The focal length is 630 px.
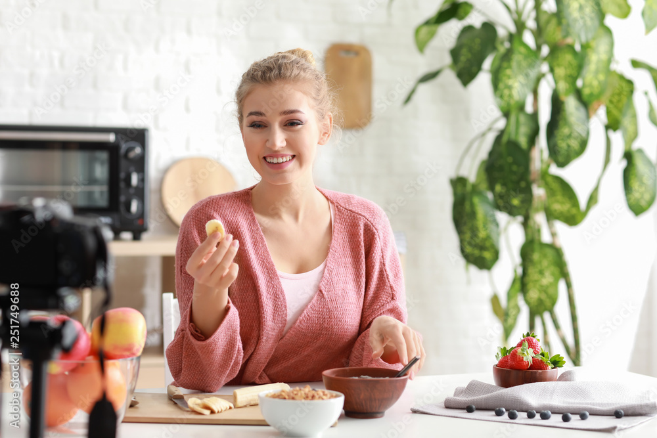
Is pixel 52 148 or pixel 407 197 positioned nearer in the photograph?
pixel 52 148

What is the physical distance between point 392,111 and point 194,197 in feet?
3.60

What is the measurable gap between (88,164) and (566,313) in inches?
94.4

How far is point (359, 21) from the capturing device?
126 inches

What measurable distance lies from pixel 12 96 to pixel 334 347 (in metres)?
2.18

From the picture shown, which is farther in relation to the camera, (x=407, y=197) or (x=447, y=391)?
(x=407, y=197)

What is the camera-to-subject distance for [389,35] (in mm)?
3248

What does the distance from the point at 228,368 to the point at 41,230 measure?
0.78 meters

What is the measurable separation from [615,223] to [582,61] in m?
0.91

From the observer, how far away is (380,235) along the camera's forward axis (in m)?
1.52

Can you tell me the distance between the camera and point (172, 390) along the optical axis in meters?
1.12

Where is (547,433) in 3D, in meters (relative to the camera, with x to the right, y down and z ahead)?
(0.33, 0.32, 0.95)

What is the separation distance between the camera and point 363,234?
1.51 metres

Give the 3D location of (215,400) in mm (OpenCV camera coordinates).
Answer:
(-185, 298, 1039)

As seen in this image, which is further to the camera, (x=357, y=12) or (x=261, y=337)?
(x=357, y=12)

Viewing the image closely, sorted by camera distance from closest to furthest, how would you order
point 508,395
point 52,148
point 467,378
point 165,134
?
point 508,395 < point 467,378 < point 52,148 < point 165,134

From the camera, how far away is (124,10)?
293 cm

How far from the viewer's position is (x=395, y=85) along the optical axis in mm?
3244

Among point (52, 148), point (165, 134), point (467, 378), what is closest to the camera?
point (467, 378)

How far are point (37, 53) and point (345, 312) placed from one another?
220cm

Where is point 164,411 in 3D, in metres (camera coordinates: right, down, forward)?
(-0.27, 0.31, 1.02)

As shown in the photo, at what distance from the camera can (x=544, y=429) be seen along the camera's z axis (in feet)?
3.18

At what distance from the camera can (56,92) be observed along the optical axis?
9.36 feet
